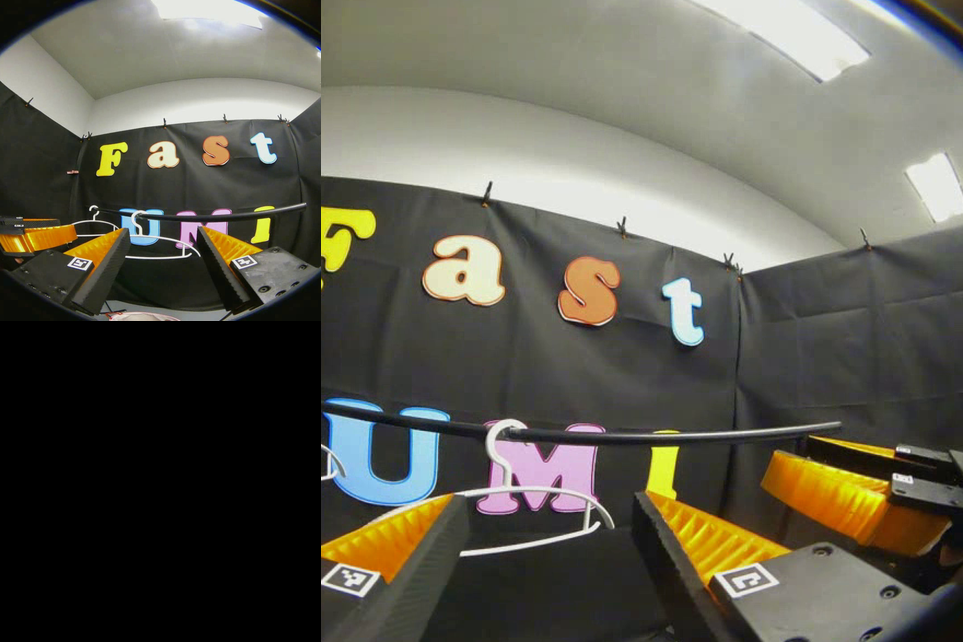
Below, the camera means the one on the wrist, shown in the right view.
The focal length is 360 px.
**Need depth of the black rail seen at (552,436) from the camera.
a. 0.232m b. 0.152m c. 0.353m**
c

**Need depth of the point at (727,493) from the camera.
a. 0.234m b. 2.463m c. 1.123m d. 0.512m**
c

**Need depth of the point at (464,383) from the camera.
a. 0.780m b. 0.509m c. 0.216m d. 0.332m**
a

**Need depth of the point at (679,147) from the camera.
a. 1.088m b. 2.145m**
b

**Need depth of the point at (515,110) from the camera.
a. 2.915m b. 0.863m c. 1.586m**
c

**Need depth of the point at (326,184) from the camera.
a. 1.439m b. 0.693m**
b

